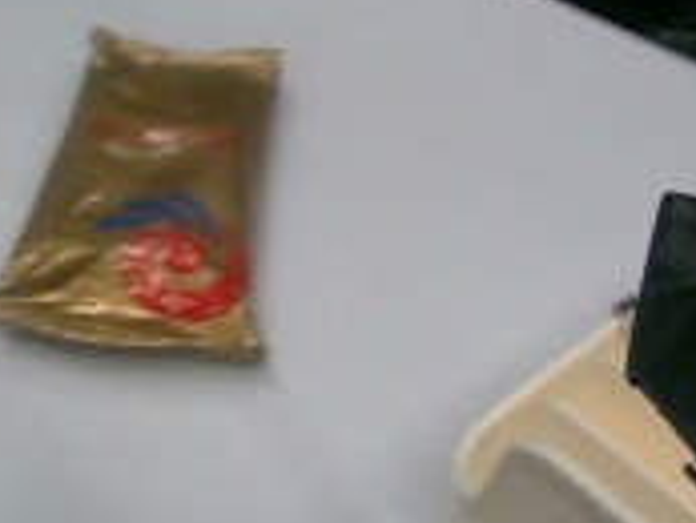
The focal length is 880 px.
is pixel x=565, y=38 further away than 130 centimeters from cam no
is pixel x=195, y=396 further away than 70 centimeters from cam no
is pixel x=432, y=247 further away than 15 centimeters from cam yes
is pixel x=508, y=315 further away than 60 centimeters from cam no
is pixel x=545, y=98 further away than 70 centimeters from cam no
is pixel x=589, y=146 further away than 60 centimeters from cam no
